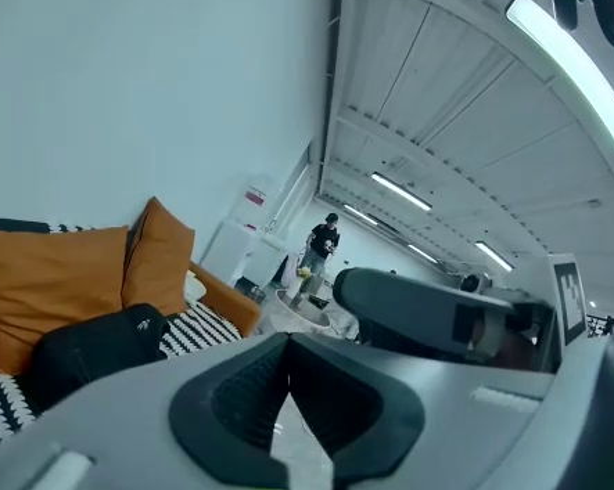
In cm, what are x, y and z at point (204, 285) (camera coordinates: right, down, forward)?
(-59.9, 24.8, 113.4)

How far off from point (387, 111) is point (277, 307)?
259.4cm

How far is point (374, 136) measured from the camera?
8.398 ft

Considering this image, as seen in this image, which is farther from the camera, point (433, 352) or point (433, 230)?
point (433, 230)

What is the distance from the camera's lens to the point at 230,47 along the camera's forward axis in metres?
0.687

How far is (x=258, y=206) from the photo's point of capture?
160.5 cm

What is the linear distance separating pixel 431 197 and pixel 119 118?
4.297 metres

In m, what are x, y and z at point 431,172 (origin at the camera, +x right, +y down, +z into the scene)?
(1.751, -0.986, 2.609)

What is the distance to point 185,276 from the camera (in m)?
0.992

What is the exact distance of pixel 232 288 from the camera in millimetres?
1193

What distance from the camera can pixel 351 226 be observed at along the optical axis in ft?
18.336

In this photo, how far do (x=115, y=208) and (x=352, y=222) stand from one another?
17.623ft

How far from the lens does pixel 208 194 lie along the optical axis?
4.070 feet

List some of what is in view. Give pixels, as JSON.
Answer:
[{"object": "person", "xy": [323, 244]}, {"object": "backpack", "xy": [94, 345]}]

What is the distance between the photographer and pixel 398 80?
169.6 centimetres

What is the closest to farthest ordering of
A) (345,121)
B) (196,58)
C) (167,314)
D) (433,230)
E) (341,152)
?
(196,58), (167,314), (345,121), (341,152), (433,230)

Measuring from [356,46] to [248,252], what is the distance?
220.4 cm

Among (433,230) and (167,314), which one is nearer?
(167,314)
